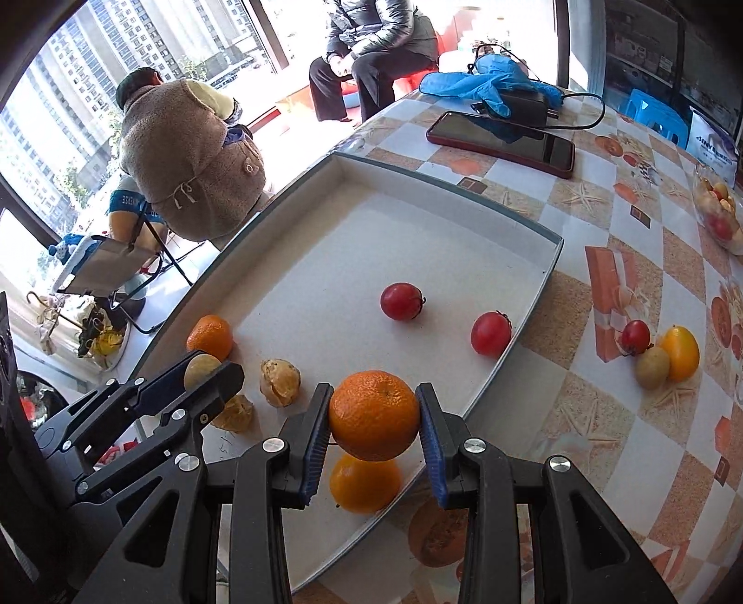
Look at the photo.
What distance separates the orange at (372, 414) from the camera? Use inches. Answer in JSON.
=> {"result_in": 3.6}
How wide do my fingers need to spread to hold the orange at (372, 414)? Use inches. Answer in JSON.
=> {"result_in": 1.3}
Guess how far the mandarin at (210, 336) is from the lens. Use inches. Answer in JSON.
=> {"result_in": 6.8}
